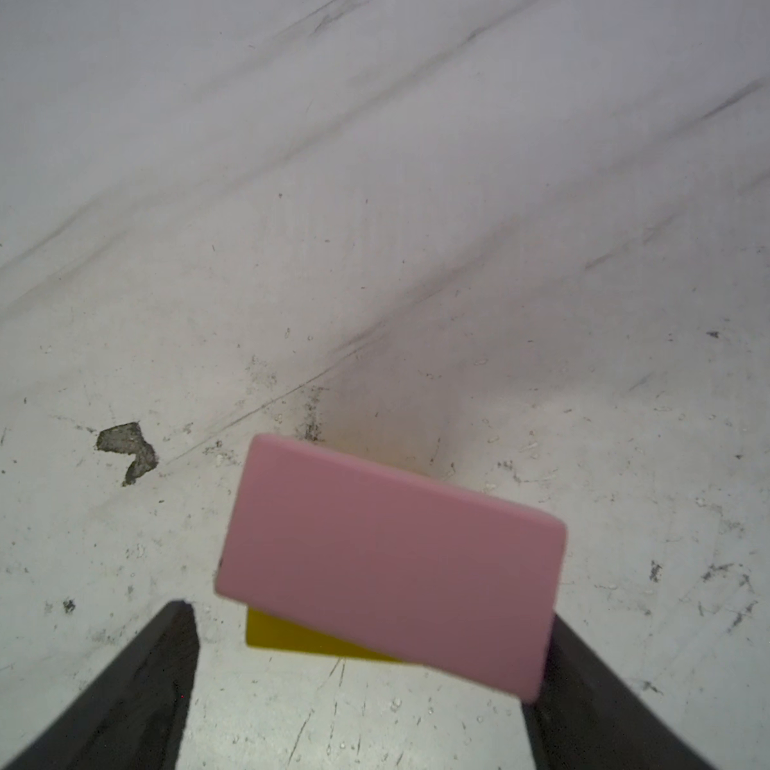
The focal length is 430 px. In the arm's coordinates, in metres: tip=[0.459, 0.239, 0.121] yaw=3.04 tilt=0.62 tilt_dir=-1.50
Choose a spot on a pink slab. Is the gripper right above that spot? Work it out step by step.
Pink slab: at (389, 566)
Spot straight below the gripper: (343, 620)
Offset right in the picture ≈ 0.011 m
Offset up in the picture ≈ 0.015 m
Picture right, in the arm's axes = (cos(yaw), sin(yaw)) = (cos(3.04), sin(3.04)) = (-0.995, 0.101)
Picture up, in the arm's axes = (-sin(yaw), cos(yaw)) = (-0.101, -0.995)
Move = offset right × picture right + offset up × picture up = 0.011 × (-0.995, 0.101) + 0.015 × (-0.101, -0.995) = (-0.012, -0.014) m
New position = tip + move = (0.459, 0.239) + (-0.012, -0.014) = (0.447, 0.225) m
Length of the move = √((-0.012)² + (-0.014)²) = 0.018 m
Lined up (within 0.02 m)? 0.018 < 0.02, so yes
